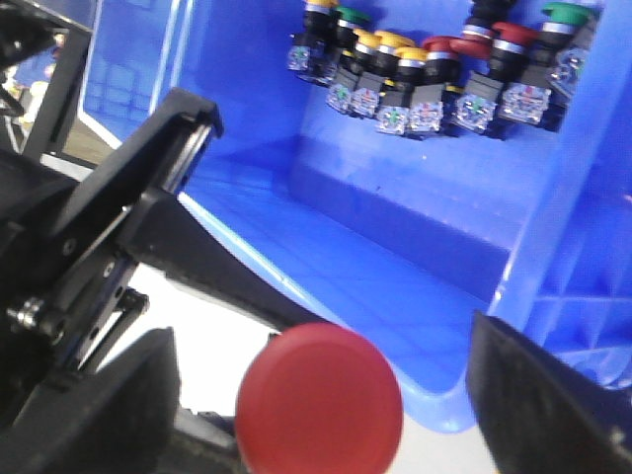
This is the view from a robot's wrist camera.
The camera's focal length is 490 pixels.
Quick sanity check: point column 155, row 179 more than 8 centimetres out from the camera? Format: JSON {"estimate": true}
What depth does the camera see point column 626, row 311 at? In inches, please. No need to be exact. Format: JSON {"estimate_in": 9}
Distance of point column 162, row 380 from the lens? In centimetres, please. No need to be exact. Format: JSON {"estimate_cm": 11}
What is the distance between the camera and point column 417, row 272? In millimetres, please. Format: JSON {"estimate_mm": 413}
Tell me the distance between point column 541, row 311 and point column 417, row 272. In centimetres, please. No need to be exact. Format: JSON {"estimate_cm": 22}
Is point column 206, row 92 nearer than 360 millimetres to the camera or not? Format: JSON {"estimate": false}
